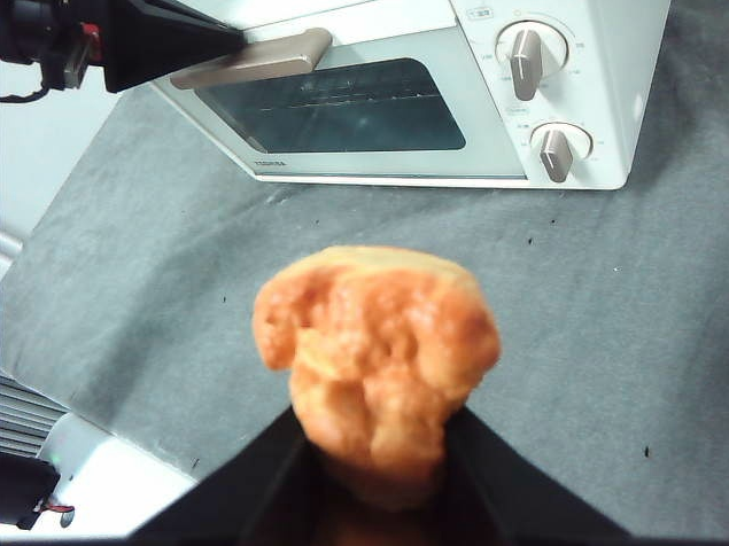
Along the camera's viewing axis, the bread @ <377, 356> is 0.087m out.
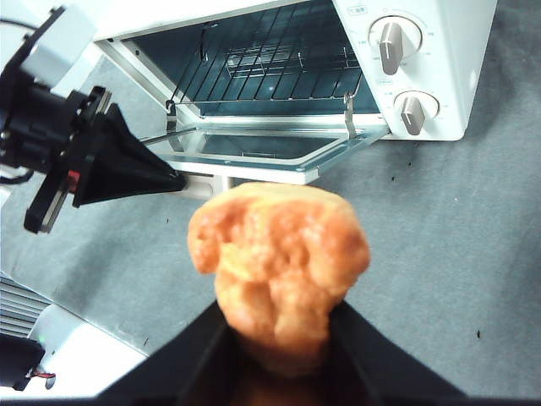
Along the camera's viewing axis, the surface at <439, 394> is 0.066m out.
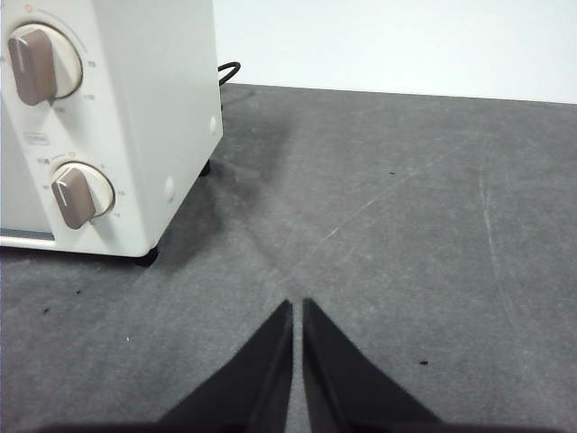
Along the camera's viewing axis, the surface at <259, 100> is 0.624m out.
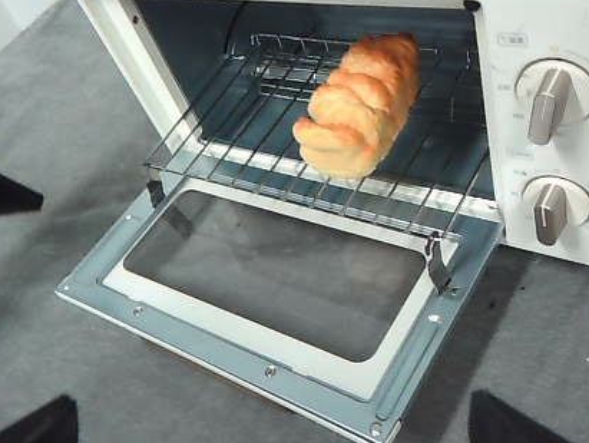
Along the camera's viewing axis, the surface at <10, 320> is 0.543m out.
